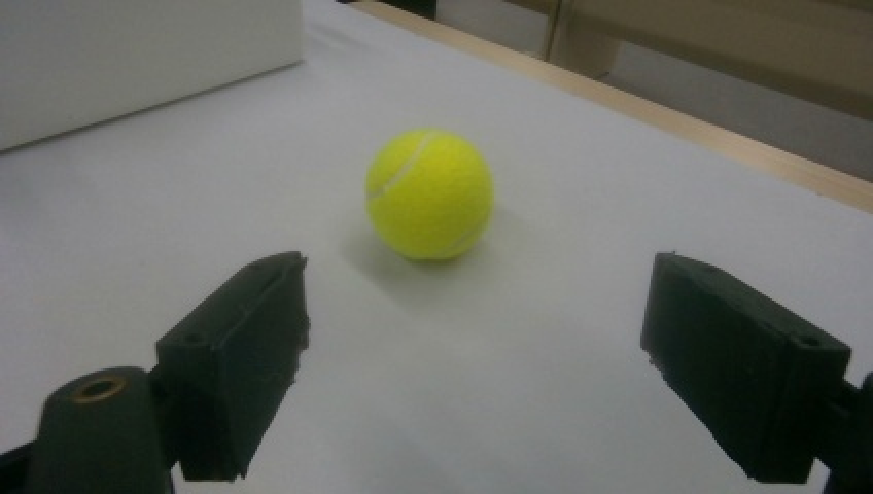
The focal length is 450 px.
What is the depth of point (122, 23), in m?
0.30
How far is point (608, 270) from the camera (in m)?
0.25
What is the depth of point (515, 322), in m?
0.22
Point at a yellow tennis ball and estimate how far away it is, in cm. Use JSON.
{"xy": [429, 192], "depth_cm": 20.4}
